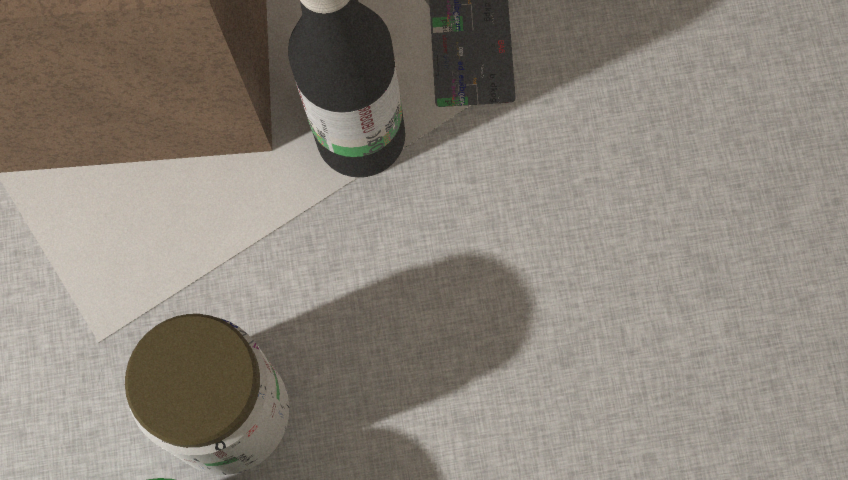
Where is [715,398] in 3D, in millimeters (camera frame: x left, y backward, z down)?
(-183, -855, 99)

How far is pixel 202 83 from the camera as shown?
0.799 metres

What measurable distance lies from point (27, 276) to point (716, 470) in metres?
0.459

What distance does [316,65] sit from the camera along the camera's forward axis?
756mm

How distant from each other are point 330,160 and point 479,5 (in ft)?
0.505

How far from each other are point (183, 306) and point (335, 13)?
10.40 inches

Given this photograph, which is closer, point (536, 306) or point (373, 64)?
point (373, 64)

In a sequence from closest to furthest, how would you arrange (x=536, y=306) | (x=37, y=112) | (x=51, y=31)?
1. (x=51, y=31)
2. (x=37, y=112)
3. (x=536, y=306)

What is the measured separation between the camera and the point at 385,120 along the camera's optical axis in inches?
32.79

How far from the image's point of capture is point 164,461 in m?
0.858

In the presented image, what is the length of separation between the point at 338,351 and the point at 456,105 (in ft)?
0.603

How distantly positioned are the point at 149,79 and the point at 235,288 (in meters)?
0.163

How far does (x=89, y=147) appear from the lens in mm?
884

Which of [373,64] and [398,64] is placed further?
[398,64]

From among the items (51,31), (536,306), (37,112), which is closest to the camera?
(51,31)

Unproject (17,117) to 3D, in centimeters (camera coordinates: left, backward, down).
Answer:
(24.7, -82.9, -7.4)

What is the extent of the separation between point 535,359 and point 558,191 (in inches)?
4.47

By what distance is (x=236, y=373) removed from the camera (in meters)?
0.754

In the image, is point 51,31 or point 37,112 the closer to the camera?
point 51,31

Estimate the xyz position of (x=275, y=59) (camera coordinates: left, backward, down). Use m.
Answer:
(0.101, -0.932, -0.123)

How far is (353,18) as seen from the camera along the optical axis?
72.6 centimetres

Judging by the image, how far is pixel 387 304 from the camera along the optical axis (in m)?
0.881

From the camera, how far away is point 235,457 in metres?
0.797
